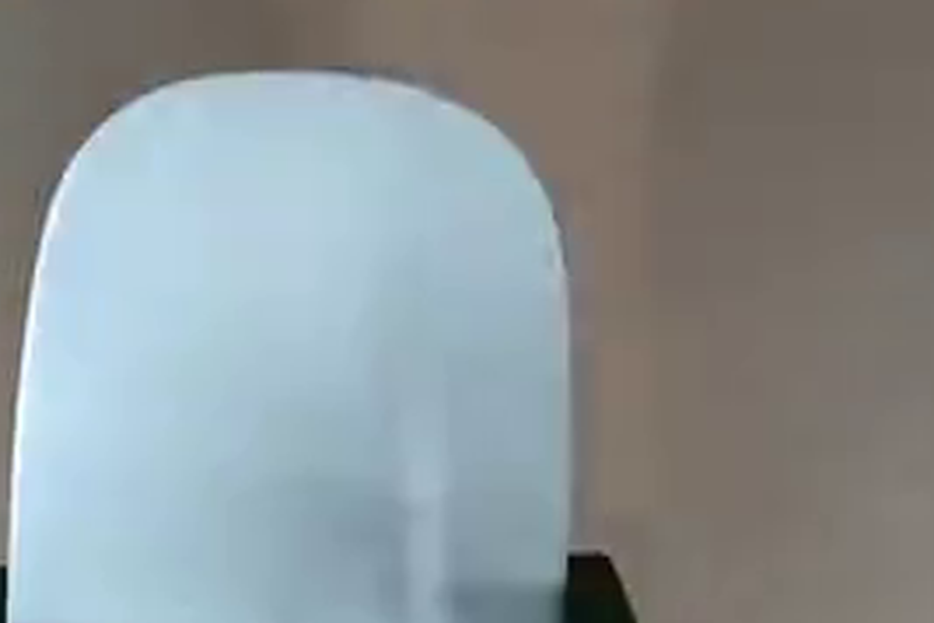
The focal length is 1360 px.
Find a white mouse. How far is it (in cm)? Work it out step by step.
Pixel: (295, 428)
Edge pixels: (12, 518), (568, 518)
Size in pixels = 568 - 12 = 556 px
True size ≈ 5.7 cm
Depth = focal length × true size / size in pixels = 1360 × 5.7 / 556 = 13.9 cm
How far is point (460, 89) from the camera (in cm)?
23.4
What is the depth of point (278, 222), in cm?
14.3
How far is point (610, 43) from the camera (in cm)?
23.2
